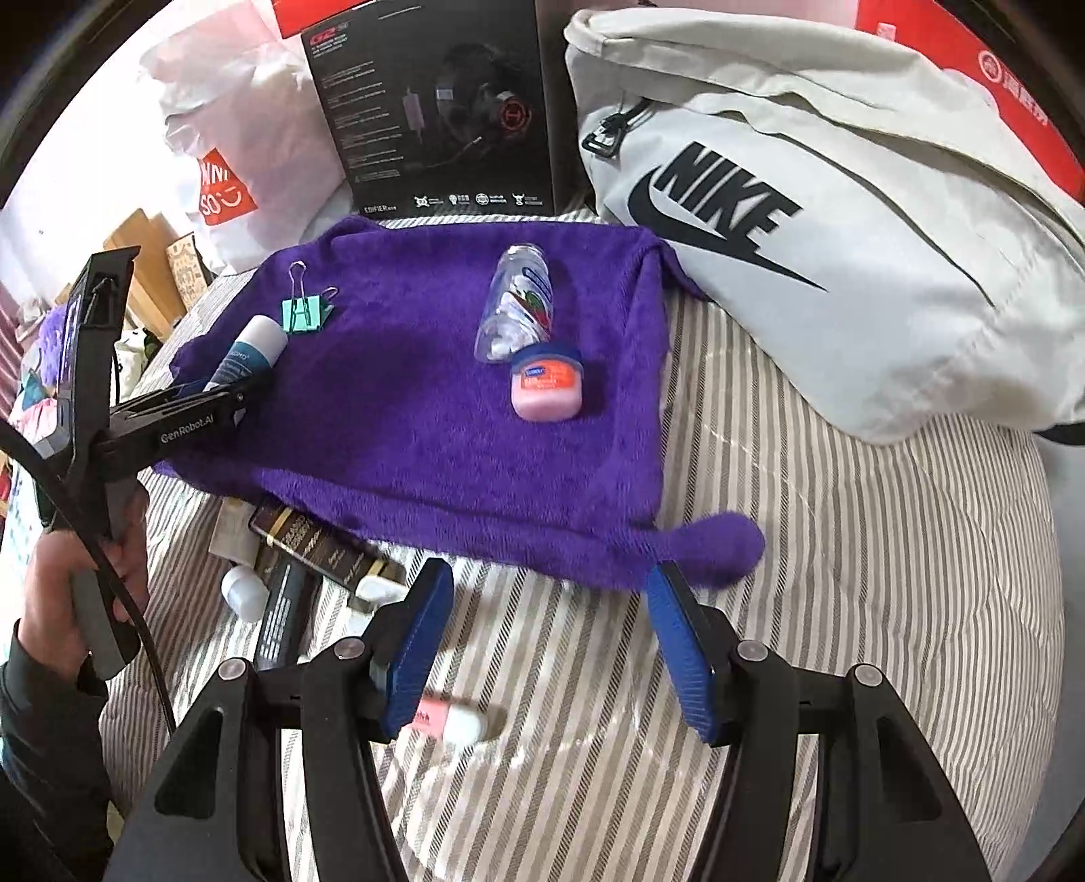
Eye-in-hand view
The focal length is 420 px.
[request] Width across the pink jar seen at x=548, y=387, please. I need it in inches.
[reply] 1.3 inches.
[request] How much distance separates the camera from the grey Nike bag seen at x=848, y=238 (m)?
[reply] 0.126 meters.
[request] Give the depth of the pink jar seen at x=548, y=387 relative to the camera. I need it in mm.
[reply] 190 millimeters.
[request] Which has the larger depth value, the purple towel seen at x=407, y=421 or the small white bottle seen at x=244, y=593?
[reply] The purple towel.
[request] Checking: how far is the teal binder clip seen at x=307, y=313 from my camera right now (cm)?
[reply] 25.4 centimeters.
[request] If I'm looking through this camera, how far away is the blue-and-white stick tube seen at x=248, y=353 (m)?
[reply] 0.217 meters.
